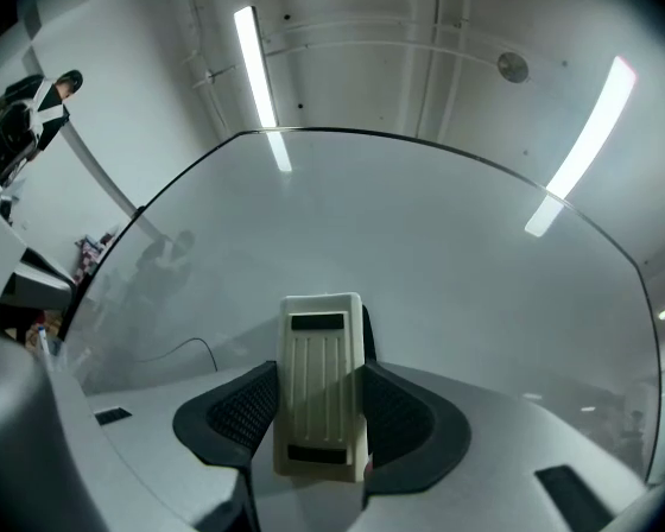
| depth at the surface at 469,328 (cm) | 12 |
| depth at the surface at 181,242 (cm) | 20 |
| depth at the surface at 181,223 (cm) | 23 |
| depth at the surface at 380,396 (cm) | 7 |
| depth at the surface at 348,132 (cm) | 35 |
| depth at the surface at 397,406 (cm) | 6 |
